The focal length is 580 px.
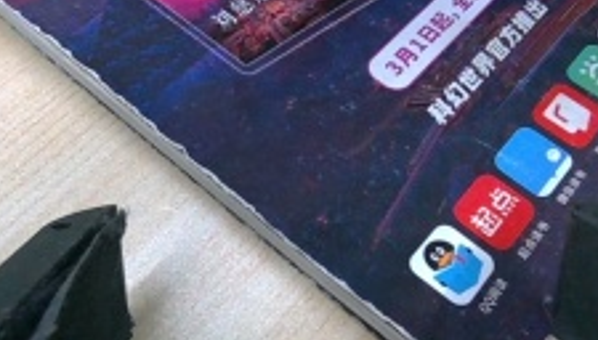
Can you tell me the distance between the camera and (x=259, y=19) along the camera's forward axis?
0.131 metres

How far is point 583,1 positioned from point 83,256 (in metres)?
0.125

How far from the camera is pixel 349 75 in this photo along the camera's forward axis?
0.409 feet

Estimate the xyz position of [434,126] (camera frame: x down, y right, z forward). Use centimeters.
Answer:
(-0.9, 2.8, 11.9)

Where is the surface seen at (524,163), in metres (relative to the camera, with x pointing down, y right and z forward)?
(-0.001, 0.045, 0.116)

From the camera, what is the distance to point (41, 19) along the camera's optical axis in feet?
0.417

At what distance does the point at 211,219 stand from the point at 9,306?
5.6 centimetres

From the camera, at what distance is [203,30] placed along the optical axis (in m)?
0.129

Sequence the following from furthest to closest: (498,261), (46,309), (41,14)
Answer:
(41,14)
(498,261)
(46,309)

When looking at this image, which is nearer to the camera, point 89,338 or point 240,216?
point 89,338

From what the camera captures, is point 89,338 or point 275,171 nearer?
point 89,338

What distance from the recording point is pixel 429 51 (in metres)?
0.129

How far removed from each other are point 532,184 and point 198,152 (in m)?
0.066

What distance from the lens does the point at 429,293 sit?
101mm

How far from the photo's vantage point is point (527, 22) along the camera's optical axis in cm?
13.4

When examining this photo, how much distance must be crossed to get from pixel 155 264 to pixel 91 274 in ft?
0.109

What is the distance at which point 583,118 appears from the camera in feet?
0.398
